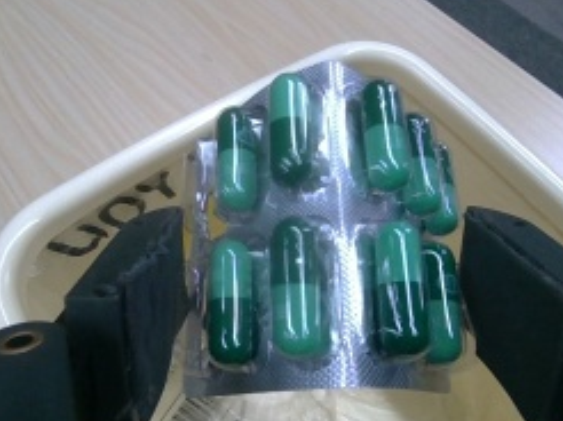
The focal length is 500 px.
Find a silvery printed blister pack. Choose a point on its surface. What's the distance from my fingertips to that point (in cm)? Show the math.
Where the fingertips would meet: pixel (315, 244), depth ≈ 11.2 cm
Silvery printed blister pack: pixel (321, 188), depth ≈ 8.9 cm
Forward = object depth - fingertip depth = 8.9 - 11.2 = -2.3 cm
Right of the fingertips ≈ -0.1 cm
Down from the fingertips ≈ -1.2 cm
Total distance = sqrt(forward^2 + right^2 + down^2) = sqrt((-2.3)^2 + (-0.1)^2 + (-1.2)^2) = 2.6 cm
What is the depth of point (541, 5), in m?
1.537
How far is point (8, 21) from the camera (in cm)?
39.0
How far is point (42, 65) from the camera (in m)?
0.368
